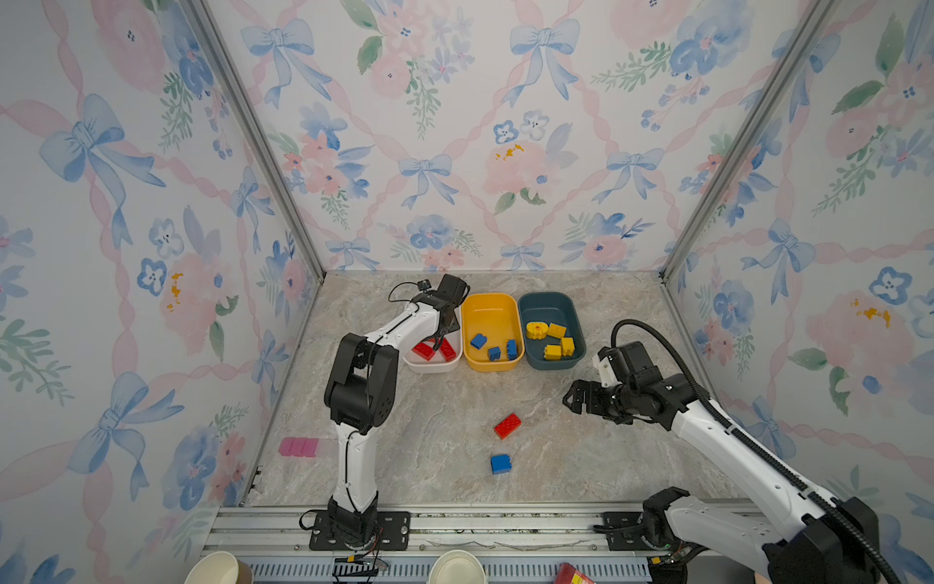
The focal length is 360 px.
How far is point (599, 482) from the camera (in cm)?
82.3
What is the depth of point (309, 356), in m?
1.038
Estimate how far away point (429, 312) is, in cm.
69.7
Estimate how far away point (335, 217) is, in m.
1.099
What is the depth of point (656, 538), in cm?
67.7
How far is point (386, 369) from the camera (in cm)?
54.0
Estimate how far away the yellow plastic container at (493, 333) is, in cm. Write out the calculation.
Endpoints: (493, 293), (493, 373)
True size ≈ 23.8 cm
Size in the image = 373 - 293 = 80 px
Depth = focal length × true size / size in the image = 360 × 23.8 / 80 = 107.1 cm
